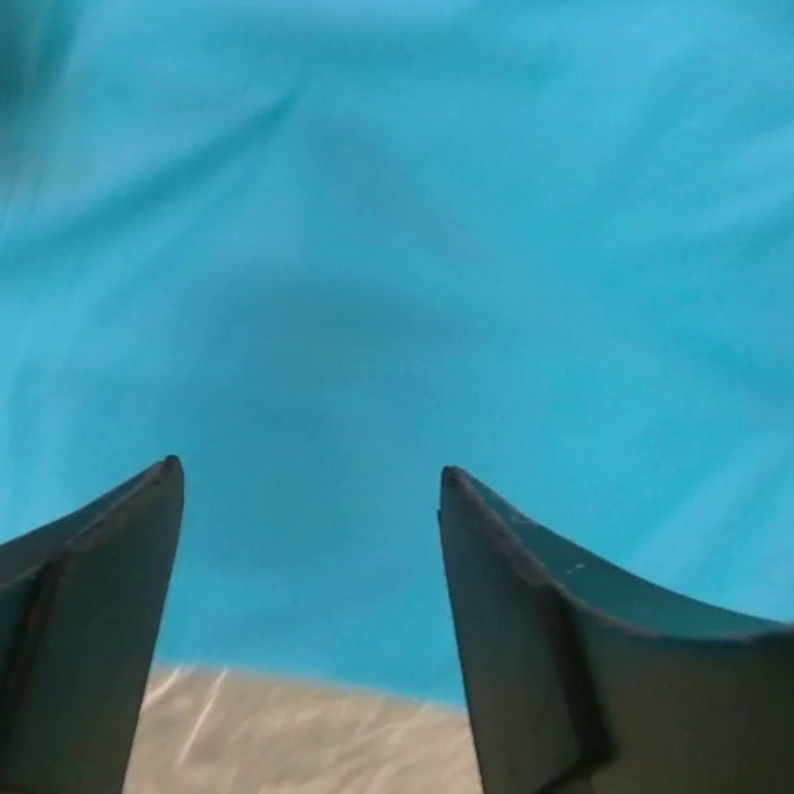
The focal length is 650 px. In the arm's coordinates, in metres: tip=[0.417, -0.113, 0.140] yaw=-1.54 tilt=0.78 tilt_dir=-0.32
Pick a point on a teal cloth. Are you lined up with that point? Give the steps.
Teal cloth: at (325, 248)
Spot straight below the gripper: (223, 396)
Gap right in the picture ≈ 0.044 m
Gap up in the picture ≈ 0.061 m
Picture right, in the arm's axes = (cos(yaw), sin(yaw)) = (cos(-1.54), sin(-1.54)) = (0.031, -1.000)
Picture up, in the arm's axes = (-sin(yaw), cos(yaw)) = (1.000, 0.031)
Move = gap right * picture right + gap up * picture up = 0.044 * (0.031, -1.000) + 0.061 * (1.000, 0.031) = (0.062, -0.042) m
New position = tip + move = (0.417, -0.113) + (0.062, -0.042) = (0.479, -0.155) m
Distance to move = sqrt(0.062^2 + (-0.042)^2) = 0.075 m
Lined up (within 0.02 m)? 0.075 >= 0.02, so no
